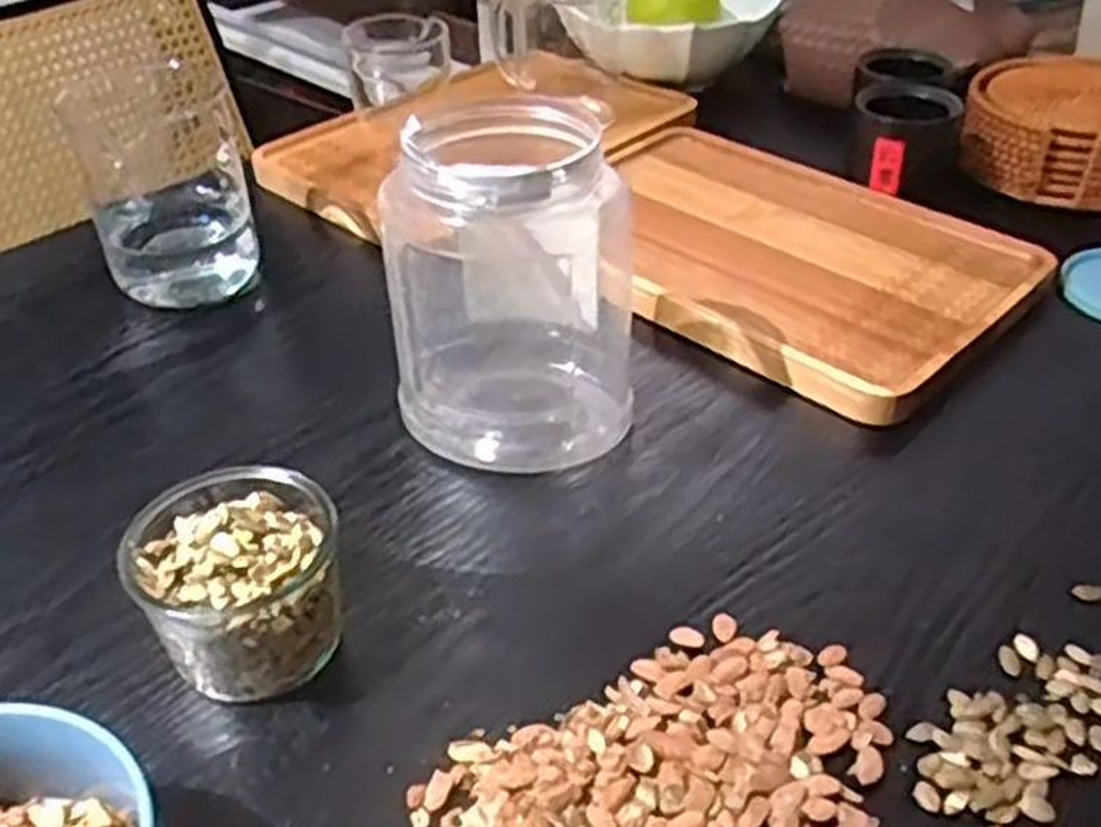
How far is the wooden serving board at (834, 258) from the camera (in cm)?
64.4
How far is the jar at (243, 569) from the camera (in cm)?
41.2
